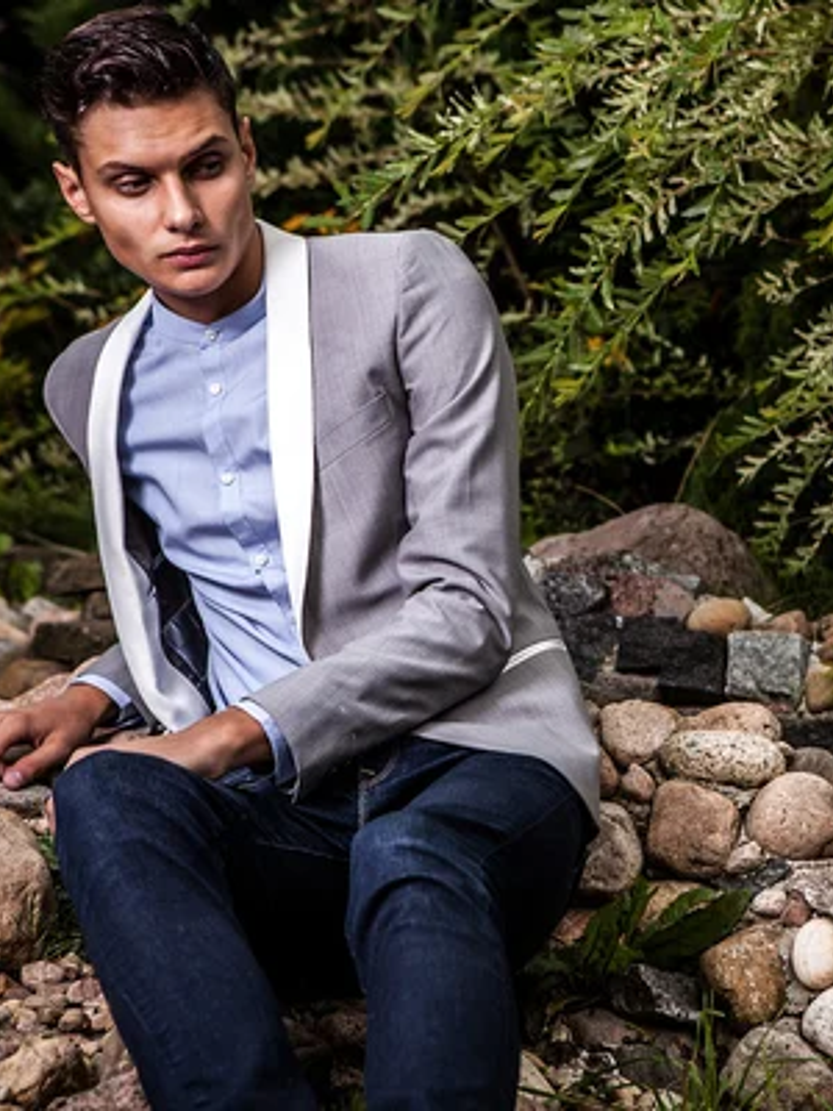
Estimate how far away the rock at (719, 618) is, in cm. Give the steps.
Opposite edges: (688, 613), (753, 622)
True size ≈ 13.4 cm
Size in the image = √((753 − 688)² + (622 − 613)²) = 66 px
Focal length ≈ 2070 px
Depth = focal length × true size / size in the image = 2070 × 13.4 / 66 = 420.3 cm
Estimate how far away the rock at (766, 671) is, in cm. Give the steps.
Opposite edges: (726, 665), (808, 665)
True size ≈ 16.3 cm
Size in the image = 808 − 726 = 82 px
Depth = focal length × true size / size in the image = 2070 × 16.3 / 82 = 411.5 cm
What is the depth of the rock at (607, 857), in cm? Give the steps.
Opposite edges: (622, 806), (596, 899)
True size ≈ 14.5 cm
Size in the image = √((622 − 596)² + (899 − 806)²) = 97 px
Depth = focal length × true size / size in the image = 2070 × 14.5 / 97 = 309.4 cm
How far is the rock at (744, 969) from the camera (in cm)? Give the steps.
Opposite edges: (752, 924), (752, 1026)
True size ≈ 14.5 cm
Size in the image = 1026 − 924 = 102 px
Depth = focal length × true size / size in the image = 2070 × 14.5 / 102 = 294.3 cm
